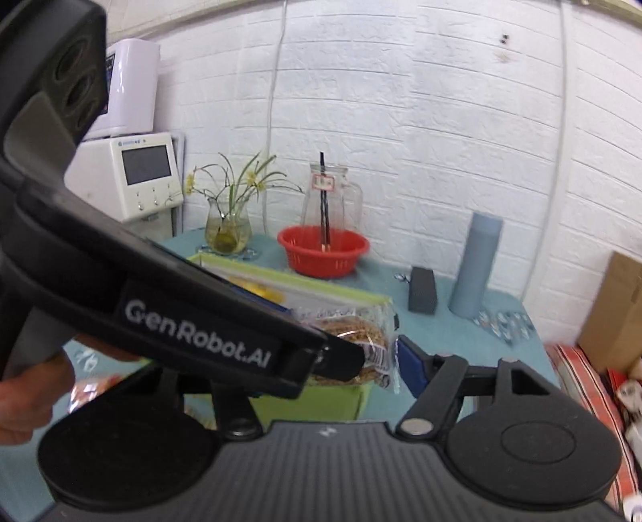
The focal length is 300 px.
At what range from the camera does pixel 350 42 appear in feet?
1.74

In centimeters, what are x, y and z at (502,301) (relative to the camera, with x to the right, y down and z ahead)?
(36.5, 7.4, 56.2)

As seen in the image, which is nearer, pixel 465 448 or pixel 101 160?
pixel 465 448

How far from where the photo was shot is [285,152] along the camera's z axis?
0.67 meters

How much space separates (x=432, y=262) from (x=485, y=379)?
59.7 cm

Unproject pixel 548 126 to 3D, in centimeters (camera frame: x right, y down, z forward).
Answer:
(45.8, -29.6, 45.6)

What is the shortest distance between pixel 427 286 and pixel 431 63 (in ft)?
1.53

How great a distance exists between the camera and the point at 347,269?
0.59 metres

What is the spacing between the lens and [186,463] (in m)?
0.04

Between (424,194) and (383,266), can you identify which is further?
(383,266)

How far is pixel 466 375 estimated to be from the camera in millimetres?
83

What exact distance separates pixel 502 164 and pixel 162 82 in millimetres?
991

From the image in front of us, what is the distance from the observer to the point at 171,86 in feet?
2.31

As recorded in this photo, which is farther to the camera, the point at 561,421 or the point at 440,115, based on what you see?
the point at 440,115

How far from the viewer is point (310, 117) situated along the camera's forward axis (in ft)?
2.05

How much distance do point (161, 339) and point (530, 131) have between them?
0.69 metres

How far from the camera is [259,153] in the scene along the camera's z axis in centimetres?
69.2

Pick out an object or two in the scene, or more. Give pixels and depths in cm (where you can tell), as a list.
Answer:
- grey cylinder (475, 269): 46.7 cm
- black block (423, 288): 52.4 cm
- white brick wall (442, 120): 53.7 cm
- red basket (324, 250)
- flower vase (228, 232): 62.9 cm
- glass jug (326, 200)
